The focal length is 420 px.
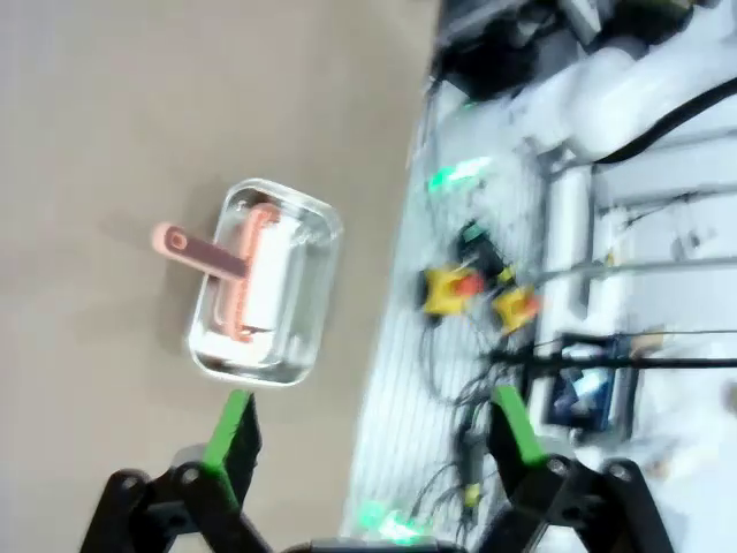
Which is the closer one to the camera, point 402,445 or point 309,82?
point 309,82

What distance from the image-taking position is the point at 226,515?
8.6cm

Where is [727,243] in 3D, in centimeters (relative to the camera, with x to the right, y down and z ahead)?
(135.7, -14.8, 115.5)

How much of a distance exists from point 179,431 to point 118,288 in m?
0.157

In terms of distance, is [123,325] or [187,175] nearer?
[123,325]

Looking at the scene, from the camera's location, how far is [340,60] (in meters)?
0.515

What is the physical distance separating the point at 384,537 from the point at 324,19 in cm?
84.4

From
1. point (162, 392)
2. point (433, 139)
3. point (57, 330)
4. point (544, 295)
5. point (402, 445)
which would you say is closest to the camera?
point (57, 330)

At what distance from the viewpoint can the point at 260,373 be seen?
0.408 m

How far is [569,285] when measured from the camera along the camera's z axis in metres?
1.049

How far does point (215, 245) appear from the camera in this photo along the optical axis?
1.109 feet

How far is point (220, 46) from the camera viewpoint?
0.416m

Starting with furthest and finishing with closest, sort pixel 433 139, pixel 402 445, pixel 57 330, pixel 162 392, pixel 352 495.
pixel 433 139, pixel 402 445, pixel 352 495, pixel 162 392, pixel 57 330

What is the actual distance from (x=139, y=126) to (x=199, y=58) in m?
0.109

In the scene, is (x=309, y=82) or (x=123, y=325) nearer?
(x=123, y=325)

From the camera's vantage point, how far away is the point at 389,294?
2.442ft

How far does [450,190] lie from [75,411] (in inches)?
29.80

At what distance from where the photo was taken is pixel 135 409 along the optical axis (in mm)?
356

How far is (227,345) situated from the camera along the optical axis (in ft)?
1.372

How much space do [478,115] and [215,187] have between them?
1.766ft

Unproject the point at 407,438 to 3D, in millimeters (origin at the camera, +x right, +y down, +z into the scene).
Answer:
(74, 294, 752)

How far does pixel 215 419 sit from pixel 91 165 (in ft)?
0.956

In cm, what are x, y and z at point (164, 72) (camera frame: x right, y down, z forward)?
(-22.2, -23.0, 37.8)
